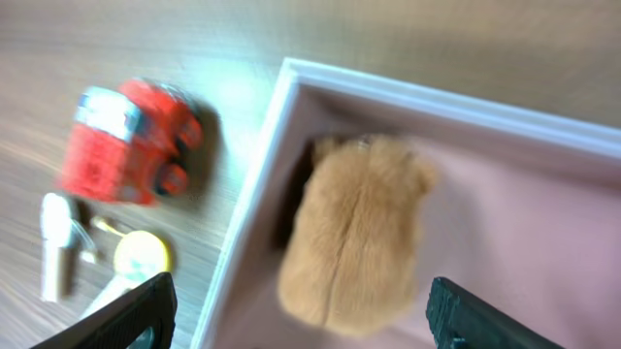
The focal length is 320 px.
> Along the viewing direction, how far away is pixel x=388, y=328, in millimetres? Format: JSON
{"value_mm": 213}
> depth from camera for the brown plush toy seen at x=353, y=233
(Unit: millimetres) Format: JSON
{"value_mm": 141}
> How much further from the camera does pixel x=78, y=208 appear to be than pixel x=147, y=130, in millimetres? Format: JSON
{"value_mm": 84}
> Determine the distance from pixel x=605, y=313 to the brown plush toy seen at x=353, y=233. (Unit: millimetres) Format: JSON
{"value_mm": 163}
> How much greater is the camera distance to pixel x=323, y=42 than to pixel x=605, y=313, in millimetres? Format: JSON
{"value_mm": 69}
